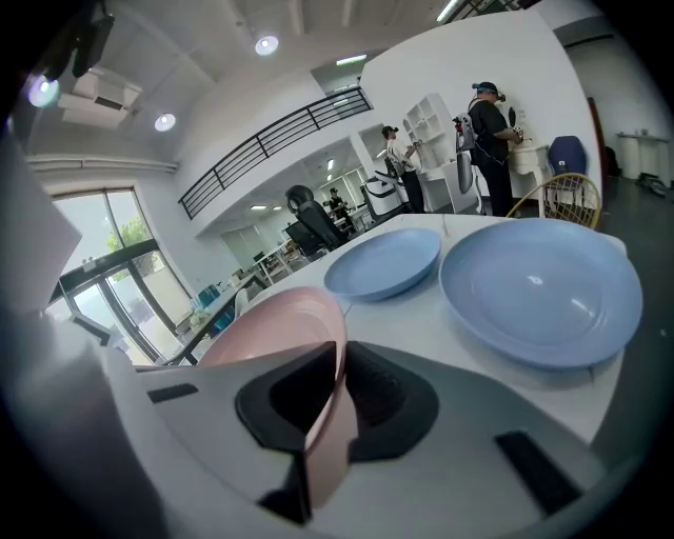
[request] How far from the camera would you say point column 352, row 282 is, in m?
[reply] The camera is 0.337 metres from point column 352, row 282.
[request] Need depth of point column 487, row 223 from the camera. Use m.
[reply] Approximately 0.275 metres.
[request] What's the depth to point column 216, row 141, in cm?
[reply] It's 299.9 centimetres away.
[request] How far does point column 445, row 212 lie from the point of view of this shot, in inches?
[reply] Depth: 90.7 inches.
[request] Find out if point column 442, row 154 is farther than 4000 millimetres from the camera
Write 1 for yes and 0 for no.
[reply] 0
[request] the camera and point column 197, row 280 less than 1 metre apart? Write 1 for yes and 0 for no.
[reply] 0
